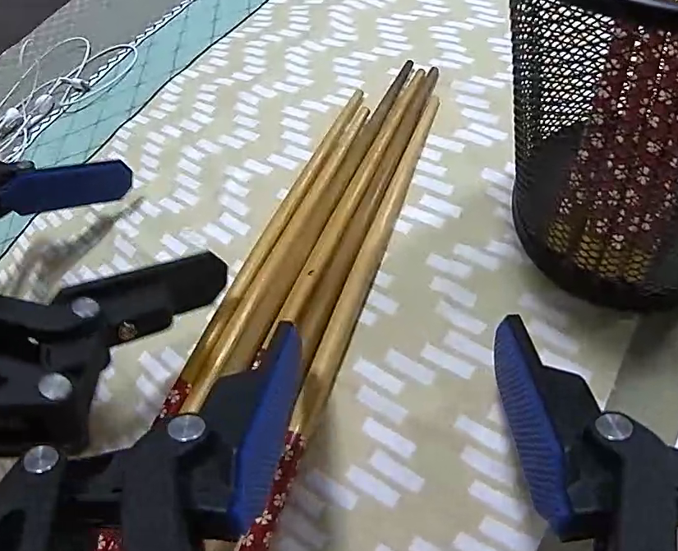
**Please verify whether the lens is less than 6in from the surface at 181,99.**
No

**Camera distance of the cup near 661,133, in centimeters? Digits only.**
8.1

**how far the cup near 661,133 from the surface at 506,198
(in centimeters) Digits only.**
8.6

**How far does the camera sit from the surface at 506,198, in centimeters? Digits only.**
16.7

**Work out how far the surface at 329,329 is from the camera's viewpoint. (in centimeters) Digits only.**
15.5

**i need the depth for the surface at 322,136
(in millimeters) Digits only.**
212

